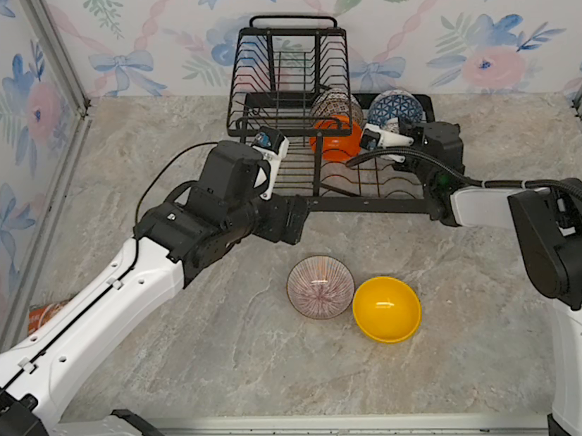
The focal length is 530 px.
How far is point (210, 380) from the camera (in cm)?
84.1
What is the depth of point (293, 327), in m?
0.894
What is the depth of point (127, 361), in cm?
85.7
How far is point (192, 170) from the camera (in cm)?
110.6
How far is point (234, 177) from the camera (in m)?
0.592
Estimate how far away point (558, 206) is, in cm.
65.7
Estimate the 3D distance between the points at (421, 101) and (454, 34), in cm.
16.8
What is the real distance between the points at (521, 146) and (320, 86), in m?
0.461
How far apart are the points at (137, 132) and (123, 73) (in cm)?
14.6
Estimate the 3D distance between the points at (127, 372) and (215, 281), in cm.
20.2
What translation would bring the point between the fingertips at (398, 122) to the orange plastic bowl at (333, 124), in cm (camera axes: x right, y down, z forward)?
-14.4, 1.7, -22.3
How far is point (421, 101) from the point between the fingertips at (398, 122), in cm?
9.3
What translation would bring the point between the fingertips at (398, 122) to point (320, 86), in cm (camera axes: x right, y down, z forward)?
-15.5, -8.2, 7.2
